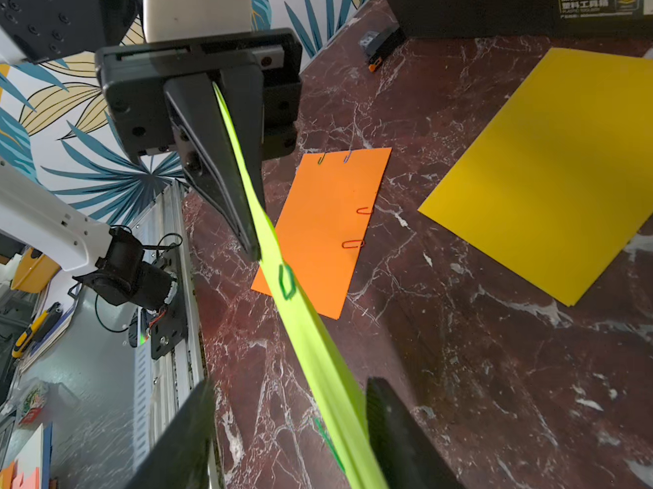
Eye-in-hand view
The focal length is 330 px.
the orange document seen at (331, 199) depth (from camera): 44.4 centimeters.
the yellow sheet seen at (607, 125) forward distance from tips along the gripper's pointing direction: 22.1 centimeters.
fingertip-to-yellow sheet seen at (607, 125) lateral offset: 27.0 centimeters to the right.
